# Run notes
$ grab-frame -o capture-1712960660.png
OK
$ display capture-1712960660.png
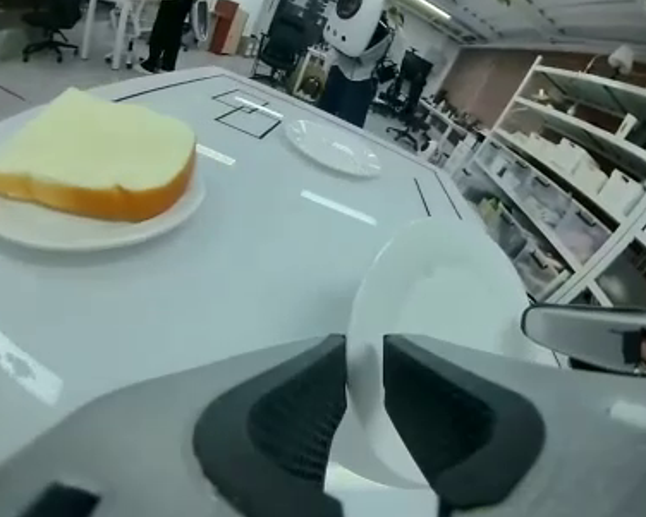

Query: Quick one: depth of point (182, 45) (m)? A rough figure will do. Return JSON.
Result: {"value_m": 3.3}
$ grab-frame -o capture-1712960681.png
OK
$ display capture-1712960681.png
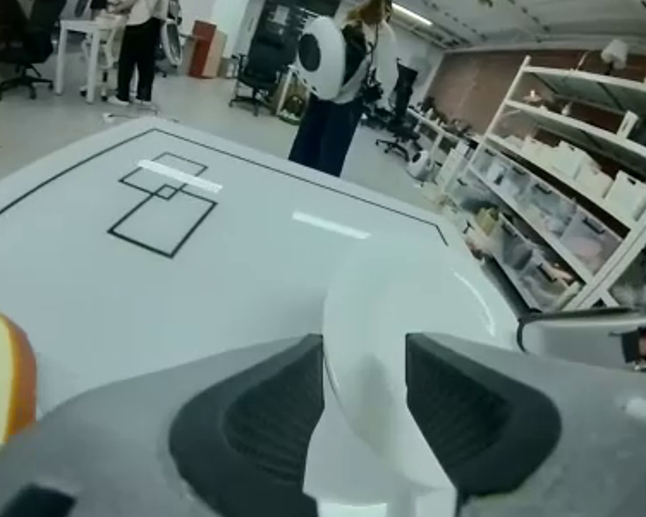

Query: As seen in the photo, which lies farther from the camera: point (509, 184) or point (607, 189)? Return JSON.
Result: {"value": "point (509, 184)"}
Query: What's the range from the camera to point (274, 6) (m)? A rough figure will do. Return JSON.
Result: {"value_m": 3.9}
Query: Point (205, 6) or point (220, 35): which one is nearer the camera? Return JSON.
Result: {"value": "point (205, 6)"}
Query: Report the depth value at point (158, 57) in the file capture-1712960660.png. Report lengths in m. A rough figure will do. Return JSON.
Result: {"value_m": 2.1}
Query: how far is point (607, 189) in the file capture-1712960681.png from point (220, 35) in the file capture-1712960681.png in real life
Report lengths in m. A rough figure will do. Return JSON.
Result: {"value_m": 6.0}
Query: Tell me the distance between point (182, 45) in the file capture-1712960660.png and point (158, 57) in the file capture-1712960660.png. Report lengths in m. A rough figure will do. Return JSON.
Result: {"value_m": 1.8}
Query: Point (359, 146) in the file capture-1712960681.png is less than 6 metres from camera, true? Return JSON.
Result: {"value": true}
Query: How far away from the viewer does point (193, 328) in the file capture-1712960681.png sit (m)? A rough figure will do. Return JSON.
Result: {"value_m": 0.2}
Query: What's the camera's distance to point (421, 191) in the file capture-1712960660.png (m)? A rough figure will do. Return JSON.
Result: {"value_m": 0.4}
